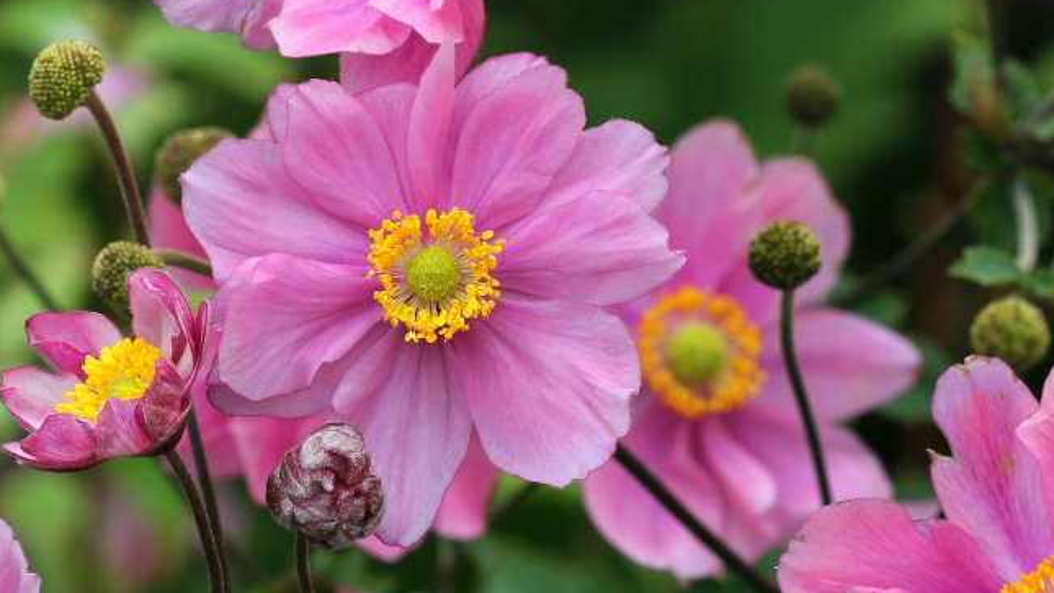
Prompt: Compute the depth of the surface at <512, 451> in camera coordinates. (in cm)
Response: approximately 32.3 cm

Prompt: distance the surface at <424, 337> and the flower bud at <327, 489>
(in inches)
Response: approximately 1.4 in

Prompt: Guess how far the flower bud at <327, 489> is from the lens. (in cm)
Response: approximately 30.1 cm

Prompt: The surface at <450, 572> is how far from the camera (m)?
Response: approximately 0.401 m

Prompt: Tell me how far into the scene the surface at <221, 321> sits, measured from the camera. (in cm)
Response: approximately 31.2 cm

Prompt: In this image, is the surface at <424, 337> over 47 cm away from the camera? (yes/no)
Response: no

